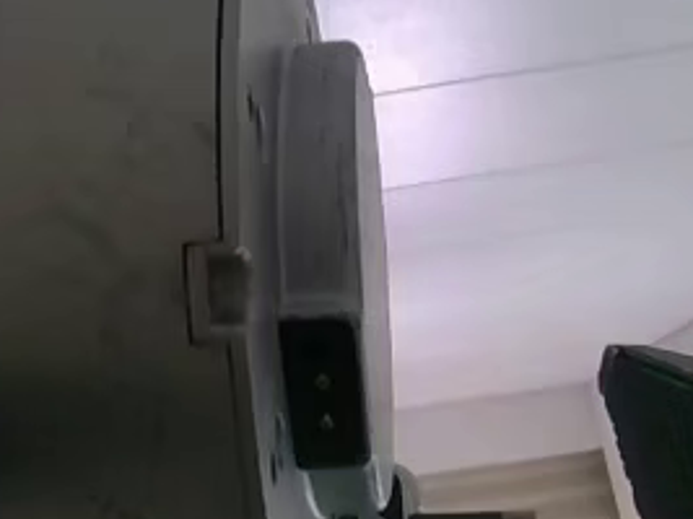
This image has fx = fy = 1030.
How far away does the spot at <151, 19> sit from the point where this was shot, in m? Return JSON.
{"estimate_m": 0.095}

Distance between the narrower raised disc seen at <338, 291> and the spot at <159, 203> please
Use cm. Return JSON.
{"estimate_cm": 2.1}

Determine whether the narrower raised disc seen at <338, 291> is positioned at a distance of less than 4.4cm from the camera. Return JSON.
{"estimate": false}

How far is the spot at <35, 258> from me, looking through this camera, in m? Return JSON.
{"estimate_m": 0.088}

